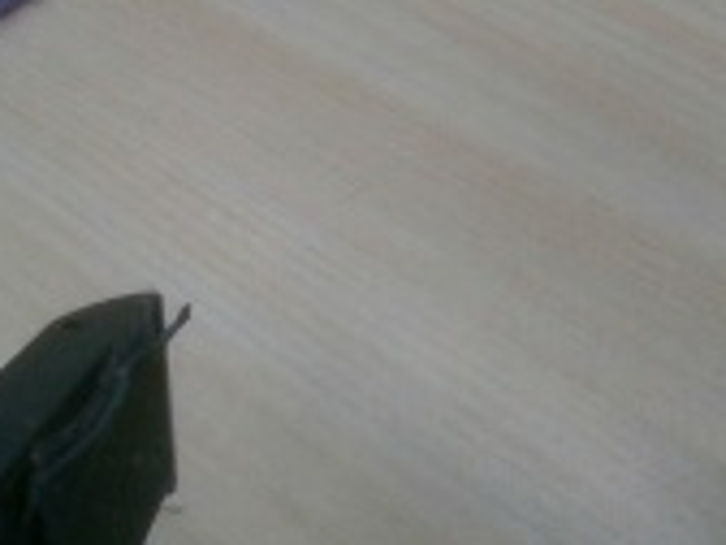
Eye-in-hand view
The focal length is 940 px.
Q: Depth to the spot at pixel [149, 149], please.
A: 16.1 centimeters
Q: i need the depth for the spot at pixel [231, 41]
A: 17.1 centimeters
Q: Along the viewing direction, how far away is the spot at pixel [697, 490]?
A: 11.8 centimeters
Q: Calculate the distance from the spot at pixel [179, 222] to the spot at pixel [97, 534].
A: 8.3 centimeters
